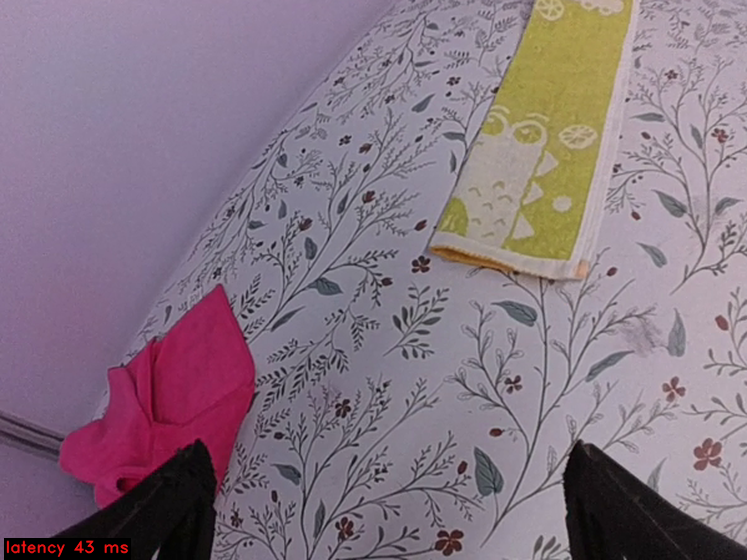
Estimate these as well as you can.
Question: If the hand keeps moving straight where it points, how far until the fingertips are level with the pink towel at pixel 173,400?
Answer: 22.3 cm

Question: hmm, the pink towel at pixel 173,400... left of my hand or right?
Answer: Left

